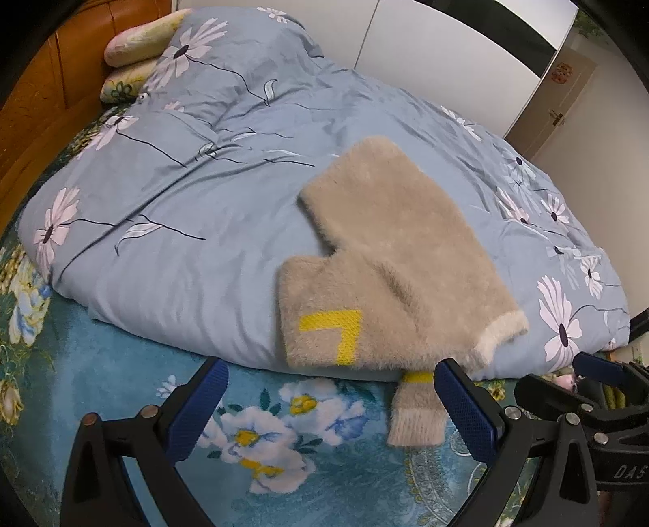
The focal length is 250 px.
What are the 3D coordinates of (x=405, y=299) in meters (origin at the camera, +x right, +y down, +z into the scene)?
(0.073, 0.016, 0.227)

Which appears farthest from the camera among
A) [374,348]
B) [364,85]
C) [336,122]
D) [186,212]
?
[364,85]

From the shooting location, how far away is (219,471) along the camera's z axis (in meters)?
0.189

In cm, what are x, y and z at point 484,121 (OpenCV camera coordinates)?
(95.4, -96.6, 105.4)

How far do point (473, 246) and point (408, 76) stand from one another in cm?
123.3

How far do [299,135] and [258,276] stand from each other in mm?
318

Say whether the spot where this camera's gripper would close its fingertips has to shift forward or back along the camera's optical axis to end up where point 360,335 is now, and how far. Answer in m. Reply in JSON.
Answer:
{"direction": "forward", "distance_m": 0.078}

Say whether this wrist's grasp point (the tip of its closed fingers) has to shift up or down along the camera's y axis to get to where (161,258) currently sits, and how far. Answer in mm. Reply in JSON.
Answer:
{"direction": "up", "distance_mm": 62}

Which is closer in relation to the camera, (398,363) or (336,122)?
(398,363)

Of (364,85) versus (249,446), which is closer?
(249,446)

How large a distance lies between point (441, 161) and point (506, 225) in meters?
0.212

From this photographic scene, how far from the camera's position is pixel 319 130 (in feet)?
1.449

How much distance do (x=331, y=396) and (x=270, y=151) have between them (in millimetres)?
377

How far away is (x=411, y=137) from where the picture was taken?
513 millimetres

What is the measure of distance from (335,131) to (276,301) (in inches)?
15.13

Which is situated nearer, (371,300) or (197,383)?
(197,383)

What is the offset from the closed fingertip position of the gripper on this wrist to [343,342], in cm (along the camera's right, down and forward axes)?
(1.5, 1.6, 7.5)

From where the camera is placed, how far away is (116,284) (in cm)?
21.1

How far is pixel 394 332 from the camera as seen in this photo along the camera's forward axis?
8.30 inches

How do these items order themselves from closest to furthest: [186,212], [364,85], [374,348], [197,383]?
[197,383] < [374,348] < [186,212] < [364,85]

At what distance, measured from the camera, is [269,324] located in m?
0.240

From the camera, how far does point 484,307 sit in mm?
266

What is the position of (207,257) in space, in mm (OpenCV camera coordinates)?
(-133, -27, 257)

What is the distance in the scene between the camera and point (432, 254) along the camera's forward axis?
287mm

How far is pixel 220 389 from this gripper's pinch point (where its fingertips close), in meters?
0.059

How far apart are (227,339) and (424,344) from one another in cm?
18.8

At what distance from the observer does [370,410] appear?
259 millimetres
